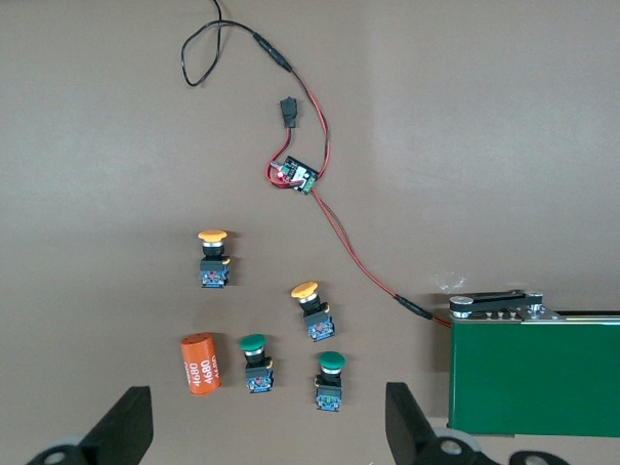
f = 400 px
Is the gap between the gripper fingertips and the yellow-capped button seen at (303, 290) at most 10 in, measured in a straight line? Yes or no? No
To bring the yellow-capped button to the orange cylinder, is the motion to the right or to the left in the image? Left
